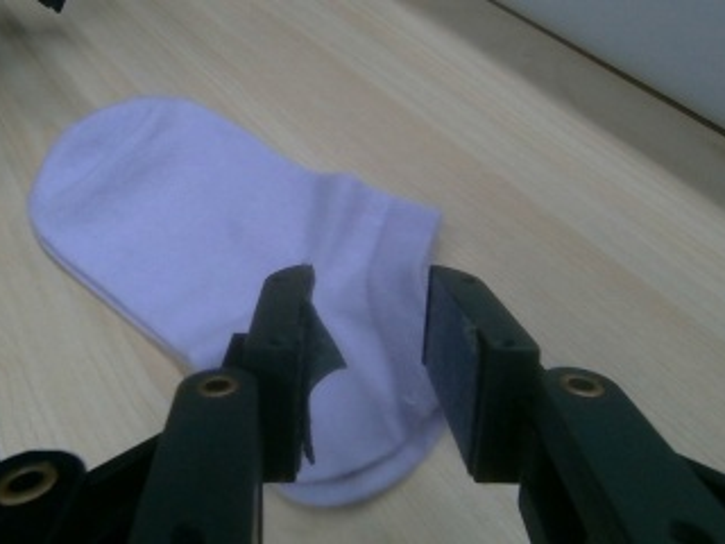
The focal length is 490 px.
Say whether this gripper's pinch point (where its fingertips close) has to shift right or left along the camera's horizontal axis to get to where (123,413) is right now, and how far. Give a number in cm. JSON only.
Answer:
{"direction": "left", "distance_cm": 7.4}

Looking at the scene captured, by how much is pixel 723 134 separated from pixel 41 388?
26.1 centimetres

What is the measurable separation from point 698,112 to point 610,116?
30 mm

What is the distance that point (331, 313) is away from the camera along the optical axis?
15.3 centimetres

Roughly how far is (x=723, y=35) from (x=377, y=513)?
0.188 m

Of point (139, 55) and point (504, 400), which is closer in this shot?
point (504, 400)

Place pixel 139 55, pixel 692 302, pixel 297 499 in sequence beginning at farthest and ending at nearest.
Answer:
pixel 139 55
pixel 692 302
pixel 297 499

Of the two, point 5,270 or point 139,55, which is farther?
point 139,55

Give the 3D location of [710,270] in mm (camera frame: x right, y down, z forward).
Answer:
(112, 0, 168)

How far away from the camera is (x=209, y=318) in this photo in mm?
153

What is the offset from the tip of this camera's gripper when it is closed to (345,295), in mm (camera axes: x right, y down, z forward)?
(-5, 1, 44)

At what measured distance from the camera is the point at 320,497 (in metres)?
0.134

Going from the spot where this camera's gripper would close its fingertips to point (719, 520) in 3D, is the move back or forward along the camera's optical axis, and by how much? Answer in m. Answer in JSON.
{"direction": "back", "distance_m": 0.068}

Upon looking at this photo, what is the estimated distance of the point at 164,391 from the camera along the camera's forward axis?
15.1cm

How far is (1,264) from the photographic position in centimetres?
17.6

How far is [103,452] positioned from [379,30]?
0.700 feet

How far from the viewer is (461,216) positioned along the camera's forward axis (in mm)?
182

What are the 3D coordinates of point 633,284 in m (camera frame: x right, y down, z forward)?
(0.087, 0.004, 0.166)

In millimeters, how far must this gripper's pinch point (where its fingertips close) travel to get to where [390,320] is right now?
42

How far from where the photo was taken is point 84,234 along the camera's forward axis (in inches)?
6.78

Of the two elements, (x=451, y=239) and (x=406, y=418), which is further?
(x=451, y=239)

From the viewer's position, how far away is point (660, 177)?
0.615 ft

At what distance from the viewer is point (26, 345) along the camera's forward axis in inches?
6.27

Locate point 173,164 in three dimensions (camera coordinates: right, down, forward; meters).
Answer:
(-0.075, -0.042, 0.188)

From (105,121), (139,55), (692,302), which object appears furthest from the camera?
(139,55)

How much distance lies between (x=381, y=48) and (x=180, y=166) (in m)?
0.110

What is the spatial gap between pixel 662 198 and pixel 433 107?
92 millimetres
